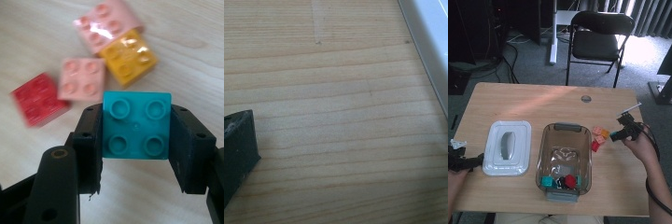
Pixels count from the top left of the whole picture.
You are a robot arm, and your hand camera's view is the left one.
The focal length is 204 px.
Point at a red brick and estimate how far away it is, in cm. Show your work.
Location: (39, 99)
Opposite edges: (20, 112), (57, 90)
Apparent size = sqrt((57 - 20)^2 + (112 - 90)^2) = 43 px
Real size: about 3.3 cm
Depth = focal length * real size / apparent size = 204 * 3.3 / 43 = 15.7 cm
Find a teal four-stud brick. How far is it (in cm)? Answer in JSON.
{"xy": [136, 125], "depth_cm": 10.4}
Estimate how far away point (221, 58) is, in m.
0.164
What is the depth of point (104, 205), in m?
0.163
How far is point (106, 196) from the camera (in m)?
0.163
